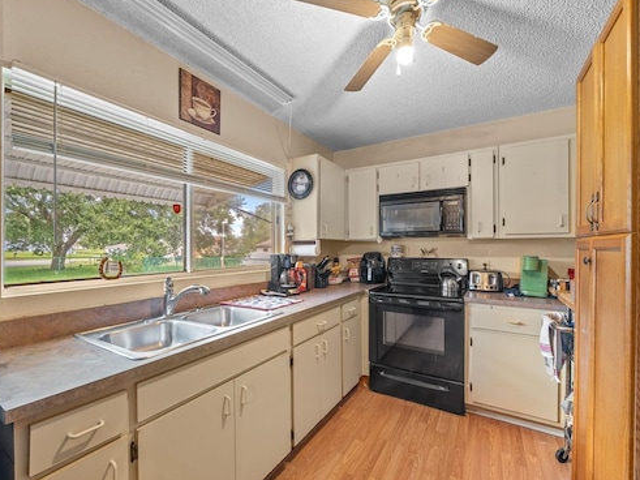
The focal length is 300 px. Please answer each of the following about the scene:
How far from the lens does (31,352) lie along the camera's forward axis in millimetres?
1090

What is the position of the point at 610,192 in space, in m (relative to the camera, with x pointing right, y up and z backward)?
(0.87, 0.14, -0.92)

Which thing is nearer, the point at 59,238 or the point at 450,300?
the point at 59,238

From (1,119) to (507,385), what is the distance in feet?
10.4

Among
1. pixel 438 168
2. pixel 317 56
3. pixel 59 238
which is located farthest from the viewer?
pixel 438 168

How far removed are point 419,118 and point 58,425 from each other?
116 inches

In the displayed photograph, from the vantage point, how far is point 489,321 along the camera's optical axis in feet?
7.14

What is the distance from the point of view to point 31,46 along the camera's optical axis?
4.14 ft

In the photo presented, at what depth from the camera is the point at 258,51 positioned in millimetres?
1742

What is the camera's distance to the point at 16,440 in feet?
2.43

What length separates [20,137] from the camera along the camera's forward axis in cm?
125

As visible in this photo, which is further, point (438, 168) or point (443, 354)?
point (438, 168)

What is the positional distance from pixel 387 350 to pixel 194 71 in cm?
251

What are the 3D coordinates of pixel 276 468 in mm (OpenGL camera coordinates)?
(-248, -1306, -1664)

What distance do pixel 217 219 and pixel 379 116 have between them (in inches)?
64.9

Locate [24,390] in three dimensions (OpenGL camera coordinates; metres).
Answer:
(-0.84, -0.43, -0.81)

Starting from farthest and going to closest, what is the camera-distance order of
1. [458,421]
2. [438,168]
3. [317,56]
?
[438,168] > [458,421] > [317,56]

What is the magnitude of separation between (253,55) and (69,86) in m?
0.94

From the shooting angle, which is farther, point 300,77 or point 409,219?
point 409,219

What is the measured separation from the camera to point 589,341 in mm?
1084

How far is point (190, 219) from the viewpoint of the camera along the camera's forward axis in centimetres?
198

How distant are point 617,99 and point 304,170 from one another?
2.15 metres

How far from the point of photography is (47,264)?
4.37 ft
